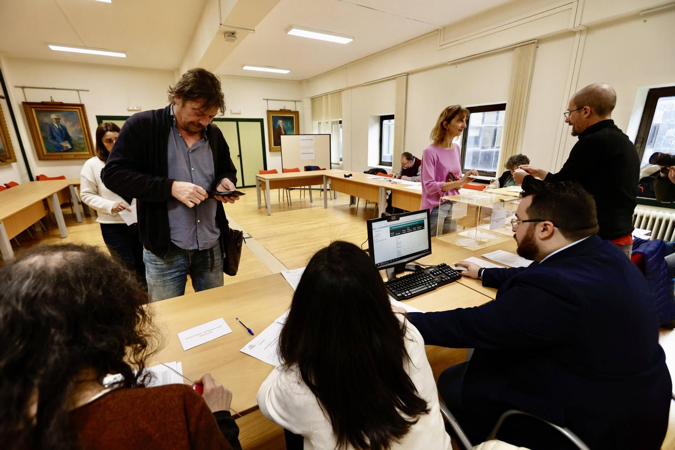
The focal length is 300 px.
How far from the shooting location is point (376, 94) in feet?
23.1

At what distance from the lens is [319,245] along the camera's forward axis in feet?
14.1

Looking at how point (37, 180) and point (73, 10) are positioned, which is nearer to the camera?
point (73, 10)

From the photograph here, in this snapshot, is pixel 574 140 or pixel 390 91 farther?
pixel 390 91

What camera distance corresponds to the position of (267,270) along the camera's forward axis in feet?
11.5

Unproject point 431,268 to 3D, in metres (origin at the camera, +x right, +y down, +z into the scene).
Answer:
(0.56, 0.26, 1.76)

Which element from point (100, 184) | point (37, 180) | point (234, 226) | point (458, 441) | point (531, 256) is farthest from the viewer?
point (37, 180)

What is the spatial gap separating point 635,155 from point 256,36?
5.64 m

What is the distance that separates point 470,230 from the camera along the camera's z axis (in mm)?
2506

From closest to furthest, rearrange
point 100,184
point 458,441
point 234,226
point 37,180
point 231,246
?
point 458,441 < point 231,246 < point 100,184 < point 234,226 < point 37,180

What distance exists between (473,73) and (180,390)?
5.78m

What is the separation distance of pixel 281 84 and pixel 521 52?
698 cm

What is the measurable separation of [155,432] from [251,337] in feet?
2.31

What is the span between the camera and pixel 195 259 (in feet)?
5.13

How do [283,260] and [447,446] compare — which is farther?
[283,260]

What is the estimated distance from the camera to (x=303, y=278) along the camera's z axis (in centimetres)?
73

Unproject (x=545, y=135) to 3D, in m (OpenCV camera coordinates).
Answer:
(2.91, -1.24, 4.13)

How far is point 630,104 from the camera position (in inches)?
130

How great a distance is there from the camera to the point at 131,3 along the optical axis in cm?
391

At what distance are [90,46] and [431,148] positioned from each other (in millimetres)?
6858

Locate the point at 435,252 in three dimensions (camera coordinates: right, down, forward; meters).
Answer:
(0.70, 0.19, 2.10)

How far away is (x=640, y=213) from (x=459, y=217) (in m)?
2.64

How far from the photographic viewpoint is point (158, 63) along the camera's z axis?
715cm
